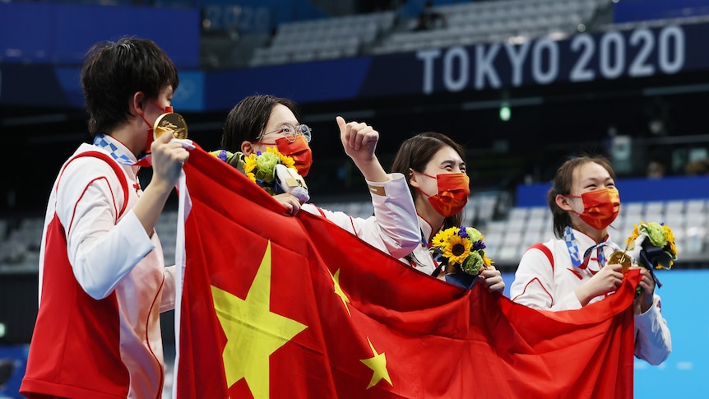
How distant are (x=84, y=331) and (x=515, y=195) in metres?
20.8

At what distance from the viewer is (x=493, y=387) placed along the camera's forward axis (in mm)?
6516

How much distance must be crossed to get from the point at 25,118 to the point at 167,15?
21.3 ft

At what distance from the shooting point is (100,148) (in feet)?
16.6

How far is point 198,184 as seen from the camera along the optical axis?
16.9 feet

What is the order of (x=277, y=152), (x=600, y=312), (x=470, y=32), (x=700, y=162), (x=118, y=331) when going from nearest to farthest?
(x=118, y=331)
(x=277, y=152)
(x=600, y=312)
(x=700, y=162)
(x=470, y=32)

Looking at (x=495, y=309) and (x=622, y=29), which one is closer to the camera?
(x=495, y=309)

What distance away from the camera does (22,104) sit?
3059cm

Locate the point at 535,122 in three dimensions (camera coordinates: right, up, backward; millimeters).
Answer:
(3226, 1381, -33562)

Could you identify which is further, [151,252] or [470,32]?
[470,32]

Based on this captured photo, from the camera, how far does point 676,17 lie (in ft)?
85.5

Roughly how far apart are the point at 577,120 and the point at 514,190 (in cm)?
734

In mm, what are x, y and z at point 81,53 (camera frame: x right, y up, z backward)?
(-4491, 2404, -30844)

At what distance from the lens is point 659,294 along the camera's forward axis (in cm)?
1716

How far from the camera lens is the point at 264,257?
17.6 ft

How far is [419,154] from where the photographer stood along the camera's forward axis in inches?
294

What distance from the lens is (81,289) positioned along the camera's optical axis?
4754mm

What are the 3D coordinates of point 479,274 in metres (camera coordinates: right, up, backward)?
(0.44, -0.27, -6.66)

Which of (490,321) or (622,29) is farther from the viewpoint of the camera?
(622,29)

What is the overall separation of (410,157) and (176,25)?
24142 mm

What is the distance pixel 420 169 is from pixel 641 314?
3.39 feet

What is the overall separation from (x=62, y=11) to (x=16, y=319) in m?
6.79

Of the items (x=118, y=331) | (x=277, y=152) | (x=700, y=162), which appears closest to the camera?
(x=118, y=331)
